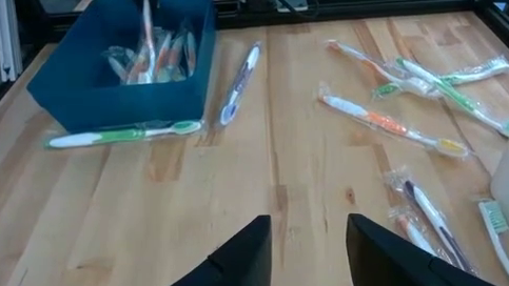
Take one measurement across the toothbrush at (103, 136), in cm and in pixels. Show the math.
Physical size: about 18.0 cm
Endpoints: (45, 144), (201, 125)
Size in pixels = sqrt((201 - 45)^2 + (144 - 125)^2) = 157 px
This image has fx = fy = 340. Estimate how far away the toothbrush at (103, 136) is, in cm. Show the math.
Distance from the camera = focal length * physical size / size in pixels = 340 * 18.0 / 157 = 39.0 cm
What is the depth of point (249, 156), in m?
0.37
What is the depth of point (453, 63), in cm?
47.1
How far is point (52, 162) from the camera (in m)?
0.38
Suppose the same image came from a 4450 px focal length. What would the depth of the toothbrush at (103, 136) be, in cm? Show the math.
Distance from the camera = focal length * physical size / size in pixels = 4450 * 18.0 / 157 = 510.2 cm
